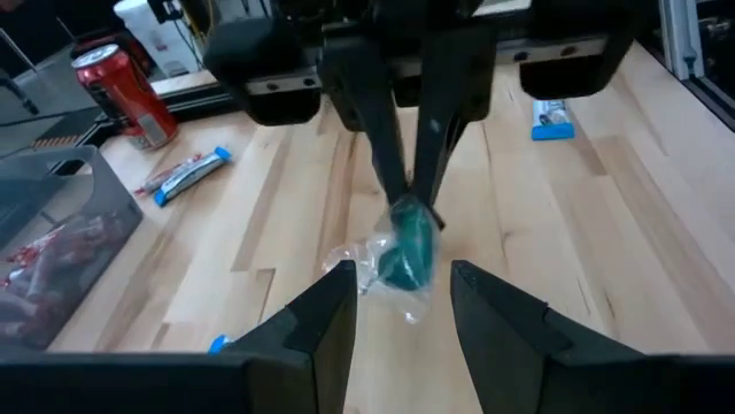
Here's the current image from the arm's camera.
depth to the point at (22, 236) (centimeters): 40.7
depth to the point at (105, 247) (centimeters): 35.4
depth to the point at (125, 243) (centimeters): 37.5
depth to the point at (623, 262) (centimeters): 23.4
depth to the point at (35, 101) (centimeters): 377.2
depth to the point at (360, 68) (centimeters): 15.5
